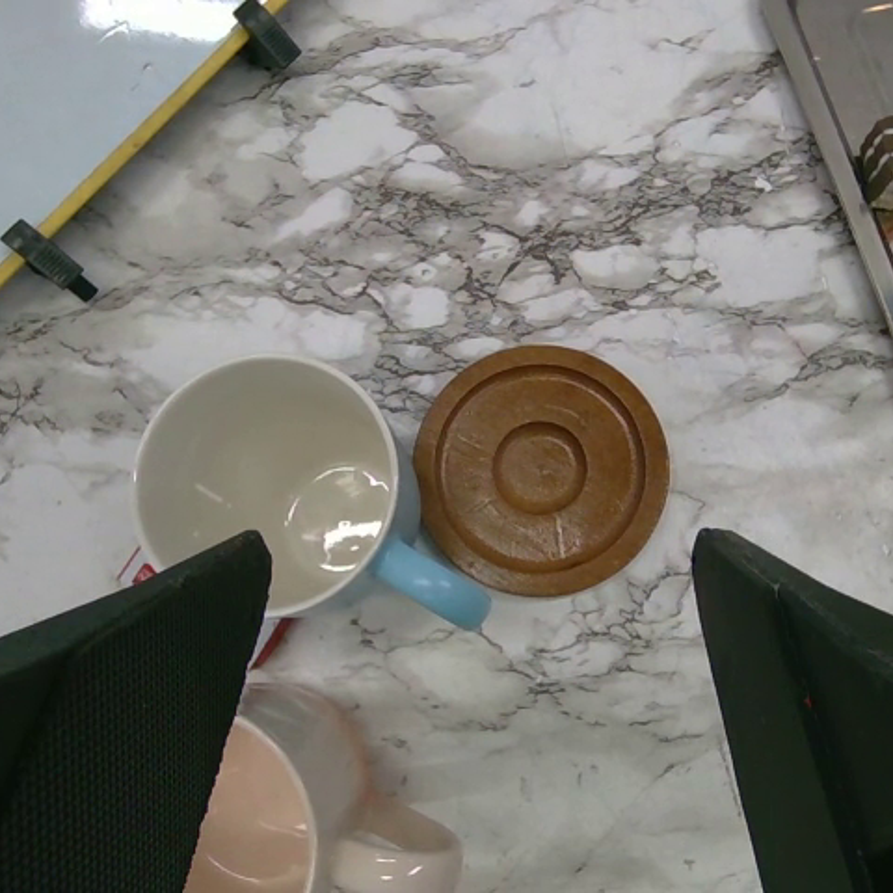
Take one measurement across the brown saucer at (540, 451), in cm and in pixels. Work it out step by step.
Real span ≈ 10.8 cm
Edge pixels: (522, 348), (563, 594)
Span in pixels = √((563 - 522)² + (594 - 348)²) = 249 px
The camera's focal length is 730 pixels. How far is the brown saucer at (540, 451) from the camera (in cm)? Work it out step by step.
Depth = focal length × real span / span in pixels = 730 × 10.8 / 249 = 31.7 cm
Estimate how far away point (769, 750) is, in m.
0.11
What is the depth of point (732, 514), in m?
0.32
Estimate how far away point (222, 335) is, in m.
0.34
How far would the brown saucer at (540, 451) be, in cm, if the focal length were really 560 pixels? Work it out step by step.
Depth = focal length × real span / span in pixels = 560 × 10.8 / 249 = 24.3 cm
